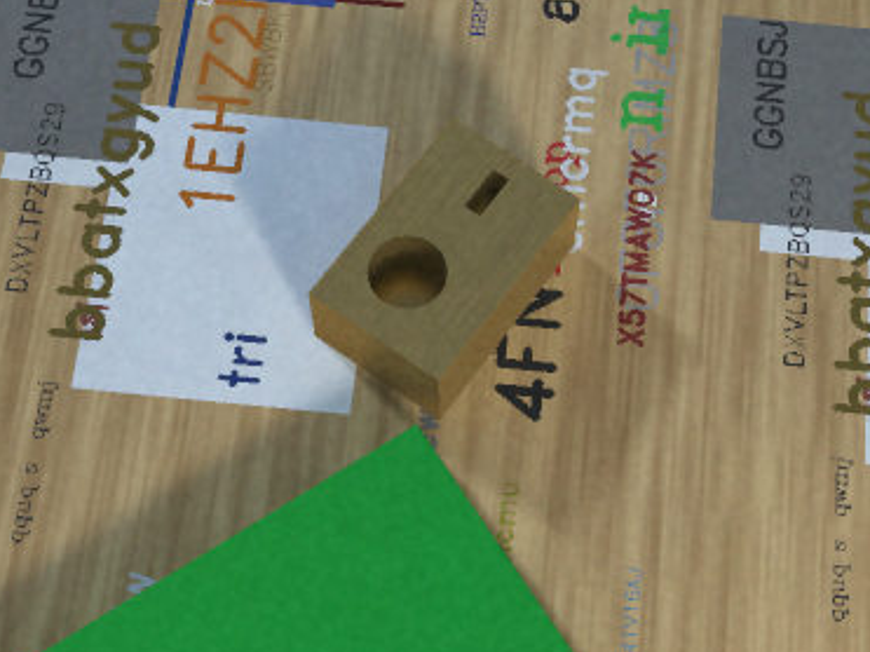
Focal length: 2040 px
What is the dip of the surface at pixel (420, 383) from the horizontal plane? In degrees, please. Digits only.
89

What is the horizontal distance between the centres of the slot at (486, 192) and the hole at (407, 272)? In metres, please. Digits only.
0.04

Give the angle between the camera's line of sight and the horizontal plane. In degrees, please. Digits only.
67

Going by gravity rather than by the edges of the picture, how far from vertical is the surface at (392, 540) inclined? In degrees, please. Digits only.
90

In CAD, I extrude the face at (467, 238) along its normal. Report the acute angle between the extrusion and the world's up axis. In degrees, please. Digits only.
0

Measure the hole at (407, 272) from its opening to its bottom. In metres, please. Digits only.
0.02

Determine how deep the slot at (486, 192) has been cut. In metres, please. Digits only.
0.01

